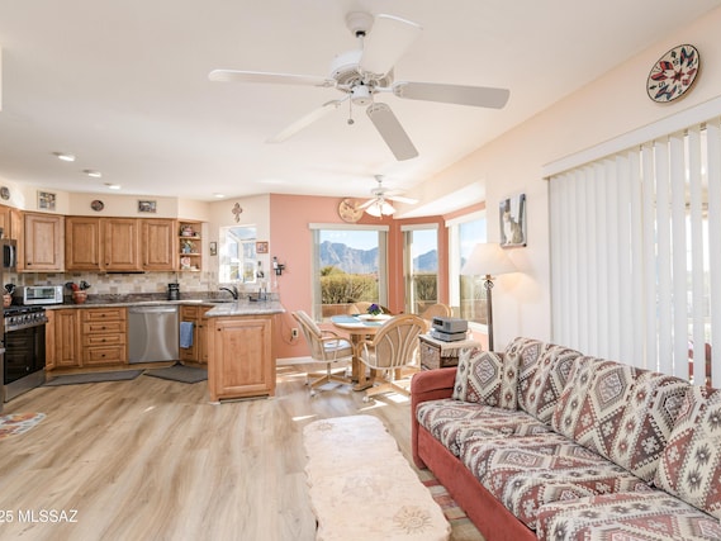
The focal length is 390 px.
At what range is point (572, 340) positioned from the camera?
8.94 ft

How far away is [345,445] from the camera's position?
3.01m

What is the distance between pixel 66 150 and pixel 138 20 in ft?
8.60

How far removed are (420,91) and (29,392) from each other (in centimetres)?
545

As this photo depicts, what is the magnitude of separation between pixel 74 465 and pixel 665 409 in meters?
3.66

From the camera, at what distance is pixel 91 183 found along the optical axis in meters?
5.19

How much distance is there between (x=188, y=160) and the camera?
4.17 metres

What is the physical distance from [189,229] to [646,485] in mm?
6489

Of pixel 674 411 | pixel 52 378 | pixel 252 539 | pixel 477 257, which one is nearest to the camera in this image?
pixel 674 411

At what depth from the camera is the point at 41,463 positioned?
2.87m

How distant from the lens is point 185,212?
20.6ft

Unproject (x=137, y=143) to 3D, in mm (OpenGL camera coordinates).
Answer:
(-2051, 1169, -3634)

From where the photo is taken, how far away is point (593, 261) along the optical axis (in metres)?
2.54

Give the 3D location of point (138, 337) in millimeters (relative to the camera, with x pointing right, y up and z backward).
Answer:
(-3235, -981, -5764)

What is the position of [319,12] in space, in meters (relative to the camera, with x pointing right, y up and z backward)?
(-0.18, 1.19, -1.78)

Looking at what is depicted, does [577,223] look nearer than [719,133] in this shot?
No

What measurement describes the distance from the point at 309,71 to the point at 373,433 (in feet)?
8.99

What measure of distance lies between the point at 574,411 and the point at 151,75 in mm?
3103

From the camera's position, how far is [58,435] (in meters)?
3.36

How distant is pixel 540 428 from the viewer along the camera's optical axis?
2.16 m

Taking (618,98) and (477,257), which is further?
(477,257)

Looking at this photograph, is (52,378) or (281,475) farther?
(52,378)

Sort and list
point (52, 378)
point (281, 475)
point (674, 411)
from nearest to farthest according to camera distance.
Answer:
point (674, 411) → point (281, 475) → point (52, 378)
